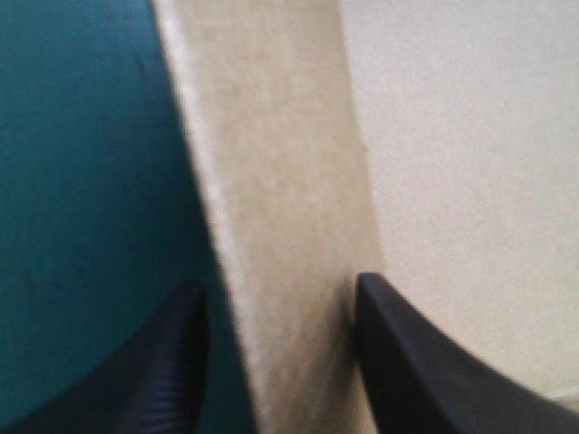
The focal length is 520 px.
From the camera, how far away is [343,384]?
12.2 cm

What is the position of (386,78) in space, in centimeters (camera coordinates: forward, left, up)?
(16.7, -3.2, 4.5)

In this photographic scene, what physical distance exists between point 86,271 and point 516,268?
0.490 ft

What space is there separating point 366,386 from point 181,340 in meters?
0.043

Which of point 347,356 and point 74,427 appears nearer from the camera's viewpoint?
point 74,427

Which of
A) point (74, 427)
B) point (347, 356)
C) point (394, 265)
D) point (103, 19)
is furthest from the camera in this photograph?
point (394, 265)

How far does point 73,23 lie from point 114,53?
0.049 feet

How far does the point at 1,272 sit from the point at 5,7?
0.281ft

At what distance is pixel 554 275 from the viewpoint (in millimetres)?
190

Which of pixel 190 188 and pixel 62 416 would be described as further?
pixel 190 188

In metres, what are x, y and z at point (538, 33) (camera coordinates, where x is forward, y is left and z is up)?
(0.168, -0.081, 0.060)

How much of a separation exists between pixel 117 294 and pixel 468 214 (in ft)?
0.407

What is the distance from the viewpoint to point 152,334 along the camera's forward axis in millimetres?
92

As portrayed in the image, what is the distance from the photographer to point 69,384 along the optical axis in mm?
187

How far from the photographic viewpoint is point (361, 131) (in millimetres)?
170

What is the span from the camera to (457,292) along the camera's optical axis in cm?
18.8

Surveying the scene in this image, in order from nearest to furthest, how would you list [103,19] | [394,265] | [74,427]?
[74,427] → [103,19] → [394,265]

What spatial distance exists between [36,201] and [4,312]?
0.134 ft

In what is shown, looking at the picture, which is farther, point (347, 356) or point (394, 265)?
point (394, 265)

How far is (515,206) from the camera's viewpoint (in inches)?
7.16

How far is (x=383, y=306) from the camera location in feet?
0.329

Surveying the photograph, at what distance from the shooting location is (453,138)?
6.85 inches

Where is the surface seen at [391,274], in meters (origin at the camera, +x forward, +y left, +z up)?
(0.183, -0.035, -0.020)
